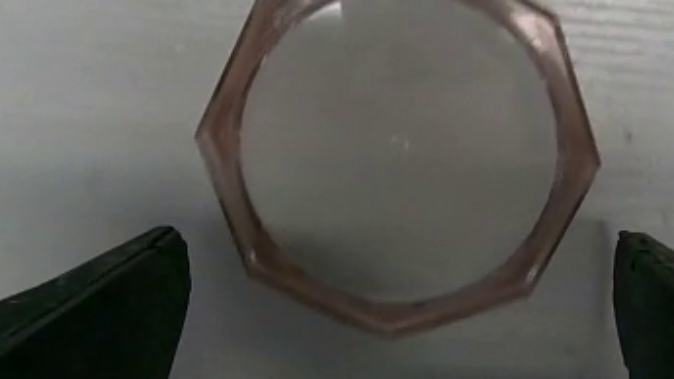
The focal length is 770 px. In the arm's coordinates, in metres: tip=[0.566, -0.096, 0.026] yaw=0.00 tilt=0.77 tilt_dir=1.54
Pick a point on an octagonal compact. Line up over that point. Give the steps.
Octagonal compact: at (393, 135)
Going straight down, the gripper lands at: (397, 243)
Offset right in the picture ≈ 0.000 m
Offset up in the picture ≈ 0.022 m
Picture right, in the arm's axes = (cos(yaw), sin(yaw)) = (cos(0.00), sin(0.00)) = (1.000, 0.000)
Picture up, in the arm's axes = (-sin(yaw), cos(yaw)) = (0.000, 1.000)
Move = offset right * picture right + offset up * picture up = 0.000 * (1.000, 0.000) + 0.022 * (0.000, 1.000) = (0.000, 0.022) m
Target = tip + move = (0.566, -0.096) + (0.000, 0.022) = (0.566, -0.074) m
Length of the move = sqrt(0.000^2 + 0.022^2) = 0.022 m
Already lined up (within 0.02 m)? 0.022 >= 0.02, so no
